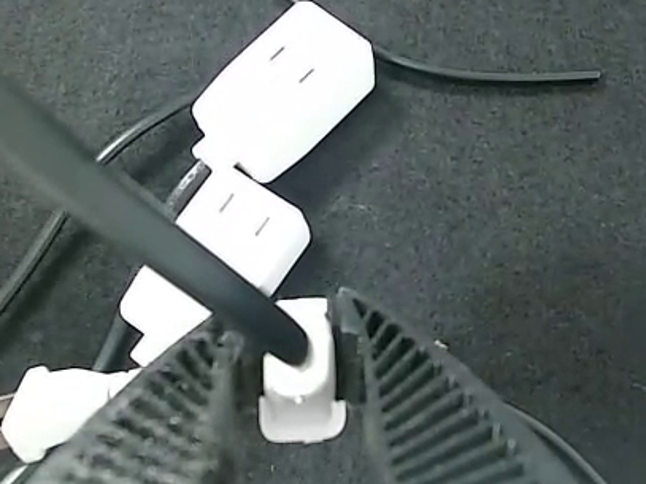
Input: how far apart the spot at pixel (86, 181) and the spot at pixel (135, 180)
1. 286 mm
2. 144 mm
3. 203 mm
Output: 2
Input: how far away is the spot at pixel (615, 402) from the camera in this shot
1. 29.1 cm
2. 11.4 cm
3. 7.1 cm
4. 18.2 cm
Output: 4
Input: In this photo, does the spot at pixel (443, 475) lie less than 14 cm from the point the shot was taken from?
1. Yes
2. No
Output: 1
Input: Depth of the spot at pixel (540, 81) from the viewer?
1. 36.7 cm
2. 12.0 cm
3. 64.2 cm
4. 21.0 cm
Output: 4
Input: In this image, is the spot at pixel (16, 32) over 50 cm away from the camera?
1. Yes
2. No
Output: 2
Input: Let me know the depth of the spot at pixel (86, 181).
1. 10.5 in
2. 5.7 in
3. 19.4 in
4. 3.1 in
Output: 4
